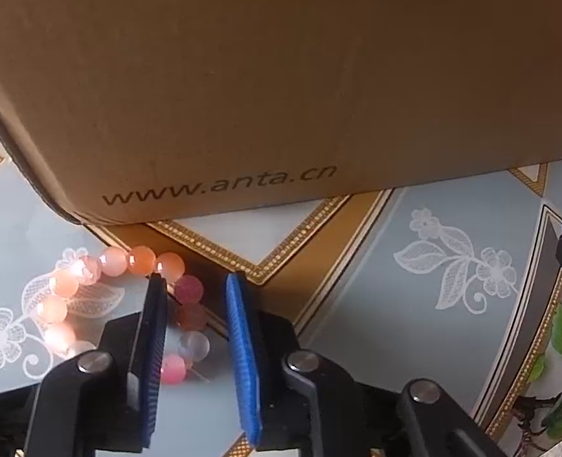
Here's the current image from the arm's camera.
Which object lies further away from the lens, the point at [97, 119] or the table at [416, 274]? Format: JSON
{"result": "table at [416, 274]"}
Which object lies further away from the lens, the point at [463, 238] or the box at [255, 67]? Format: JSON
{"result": "point at [463, 238]"}
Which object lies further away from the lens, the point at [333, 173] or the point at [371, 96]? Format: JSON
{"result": "point at [333, 173]"}
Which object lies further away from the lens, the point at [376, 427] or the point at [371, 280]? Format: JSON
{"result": "point at [371, 280]"}
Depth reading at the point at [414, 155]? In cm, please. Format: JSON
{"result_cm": 13.3}
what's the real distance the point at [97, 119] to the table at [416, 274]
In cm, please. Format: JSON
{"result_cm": 11.9}
